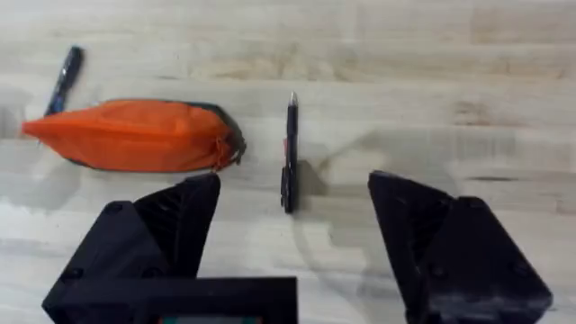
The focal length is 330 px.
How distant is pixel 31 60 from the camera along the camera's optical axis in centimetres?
45.5

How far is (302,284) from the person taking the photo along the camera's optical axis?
39.6 cm

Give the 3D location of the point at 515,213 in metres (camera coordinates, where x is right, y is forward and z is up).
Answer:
(0.245, 0.361, -0.062)

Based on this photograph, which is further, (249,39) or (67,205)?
(67,205)

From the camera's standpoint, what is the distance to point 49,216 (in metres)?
0.45

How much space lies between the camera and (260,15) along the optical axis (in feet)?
1.34

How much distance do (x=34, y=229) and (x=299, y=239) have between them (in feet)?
1.20

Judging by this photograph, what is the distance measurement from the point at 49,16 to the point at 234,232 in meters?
0.39

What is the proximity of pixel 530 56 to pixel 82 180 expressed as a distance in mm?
567

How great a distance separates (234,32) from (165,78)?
0.353ft

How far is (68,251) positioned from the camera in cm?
44.3

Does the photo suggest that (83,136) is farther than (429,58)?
No

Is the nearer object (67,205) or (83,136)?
(83,136)

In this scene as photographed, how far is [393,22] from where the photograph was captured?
38.3cm

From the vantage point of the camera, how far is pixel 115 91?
0.44 meters

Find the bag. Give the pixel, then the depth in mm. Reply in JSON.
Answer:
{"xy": [135, 135], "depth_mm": 329}

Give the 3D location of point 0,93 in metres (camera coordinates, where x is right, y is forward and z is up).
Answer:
(-0.410, 0.462, 0.091)

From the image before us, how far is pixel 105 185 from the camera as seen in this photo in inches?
17.17
